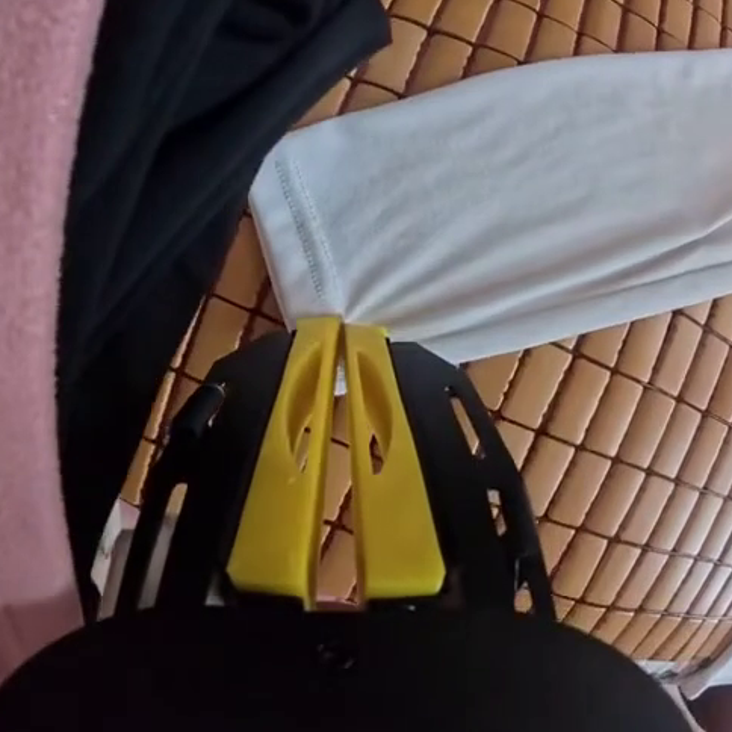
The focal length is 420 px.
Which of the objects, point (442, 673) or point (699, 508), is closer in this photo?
point (442, 673)

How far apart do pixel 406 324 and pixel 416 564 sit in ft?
0.464

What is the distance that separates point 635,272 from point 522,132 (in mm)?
92

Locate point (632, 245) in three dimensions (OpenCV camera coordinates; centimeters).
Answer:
(13.8, -5.8, 18.9)

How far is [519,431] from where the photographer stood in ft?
0.676

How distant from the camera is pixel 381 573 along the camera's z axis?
0.065 meters

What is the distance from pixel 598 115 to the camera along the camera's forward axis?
18.0cm

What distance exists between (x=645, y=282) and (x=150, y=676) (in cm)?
24.2

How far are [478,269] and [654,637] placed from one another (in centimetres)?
28.4

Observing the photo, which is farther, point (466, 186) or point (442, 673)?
point (466, 186)

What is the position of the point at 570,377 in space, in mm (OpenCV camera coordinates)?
(103, 7, 202)

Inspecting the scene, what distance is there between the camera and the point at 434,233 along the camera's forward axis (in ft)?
0.628

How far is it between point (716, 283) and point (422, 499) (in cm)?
23.0

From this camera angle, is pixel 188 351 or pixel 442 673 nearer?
pixel 442 673

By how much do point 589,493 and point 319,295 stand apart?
178 millimetres

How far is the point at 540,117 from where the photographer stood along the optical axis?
0.181 metres

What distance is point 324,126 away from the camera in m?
0.185

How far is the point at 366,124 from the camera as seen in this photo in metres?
0.184

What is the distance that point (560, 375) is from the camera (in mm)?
202

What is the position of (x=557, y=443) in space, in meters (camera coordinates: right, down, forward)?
(0.098, 0.041, 0.207)

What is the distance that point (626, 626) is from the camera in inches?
8.85
